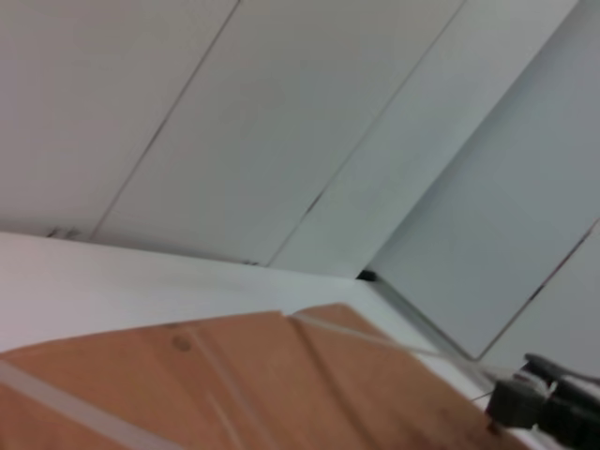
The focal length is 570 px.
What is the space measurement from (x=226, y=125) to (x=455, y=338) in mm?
671

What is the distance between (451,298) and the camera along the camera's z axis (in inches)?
44.75

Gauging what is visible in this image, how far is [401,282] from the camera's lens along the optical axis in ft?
3.926

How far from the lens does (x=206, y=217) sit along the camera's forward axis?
789mm

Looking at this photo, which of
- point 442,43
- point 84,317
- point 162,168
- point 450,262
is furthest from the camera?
point 450,262

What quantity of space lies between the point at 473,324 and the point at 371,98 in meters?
0.511

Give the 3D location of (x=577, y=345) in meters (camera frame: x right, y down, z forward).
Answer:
(0.494, 0.206, 1.003)

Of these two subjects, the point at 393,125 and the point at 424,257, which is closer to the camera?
the point at 393,125

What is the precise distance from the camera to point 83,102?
578mm

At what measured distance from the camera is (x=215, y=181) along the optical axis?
2.484 feet

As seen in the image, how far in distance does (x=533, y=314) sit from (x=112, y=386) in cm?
83.7

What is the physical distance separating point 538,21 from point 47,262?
0.915 m

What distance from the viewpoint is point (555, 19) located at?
1.066 metres

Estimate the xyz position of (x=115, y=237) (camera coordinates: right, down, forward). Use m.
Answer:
(-0.220, 0.013, 0.710)

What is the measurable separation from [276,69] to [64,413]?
0.467m

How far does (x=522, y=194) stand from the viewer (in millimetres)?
1083

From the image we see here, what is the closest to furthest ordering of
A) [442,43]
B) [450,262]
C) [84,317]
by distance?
[84,317] → [442,43] → [450,262]

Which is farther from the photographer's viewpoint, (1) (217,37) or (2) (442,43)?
(2) (442,43)

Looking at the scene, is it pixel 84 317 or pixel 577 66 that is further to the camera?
pixel 577 66

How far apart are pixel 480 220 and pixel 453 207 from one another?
0.060 meters

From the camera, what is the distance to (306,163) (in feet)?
2.798

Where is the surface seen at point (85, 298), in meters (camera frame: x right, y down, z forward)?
(-0.209, 0.071, 0.577)

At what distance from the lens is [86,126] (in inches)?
23.38
